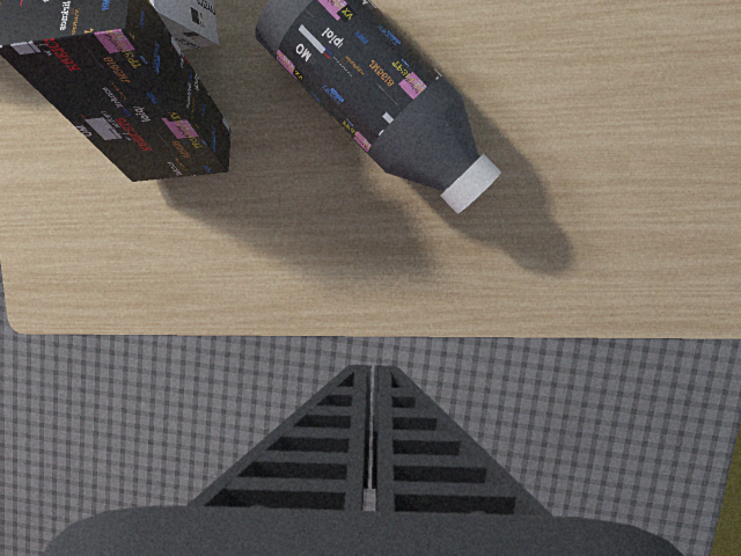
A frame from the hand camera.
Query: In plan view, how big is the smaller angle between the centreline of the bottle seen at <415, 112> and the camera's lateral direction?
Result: 45 deg.
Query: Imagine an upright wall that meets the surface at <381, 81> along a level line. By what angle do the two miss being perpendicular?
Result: 7 deg.
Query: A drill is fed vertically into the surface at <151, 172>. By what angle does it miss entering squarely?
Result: 60 deg.
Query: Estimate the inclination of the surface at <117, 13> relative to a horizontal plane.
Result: 30 deg.
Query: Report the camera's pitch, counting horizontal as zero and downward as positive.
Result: 78 deg.
